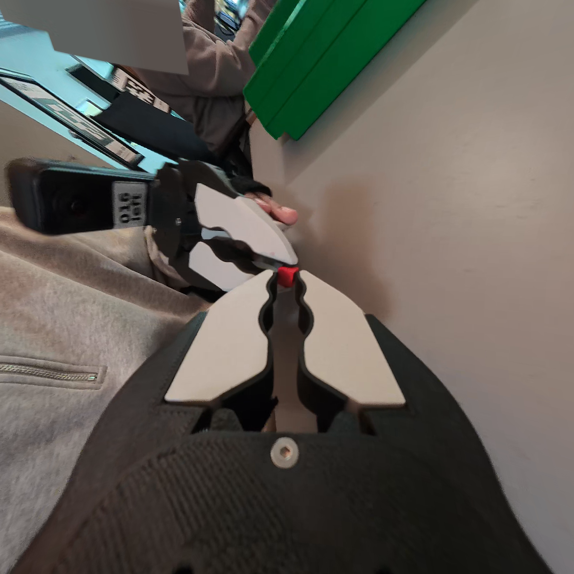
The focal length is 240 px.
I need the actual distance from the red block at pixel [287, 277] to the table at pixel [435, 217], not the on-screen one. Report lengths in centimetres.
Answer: Around 11.4 cm.
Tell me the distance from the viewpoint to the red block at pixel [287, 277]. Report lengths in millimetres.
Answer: Around 145 mm.
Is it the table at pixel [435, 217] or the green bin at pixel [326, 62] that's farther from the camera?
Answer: The green bin.
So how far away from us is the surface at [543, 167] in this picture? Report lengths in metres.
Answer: Around 0.132 m.
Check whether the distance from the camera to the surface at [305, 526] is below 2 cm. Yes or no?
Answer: No.
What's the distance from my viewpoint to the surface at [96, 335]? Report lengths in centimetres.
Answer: Around 25.0 cm.
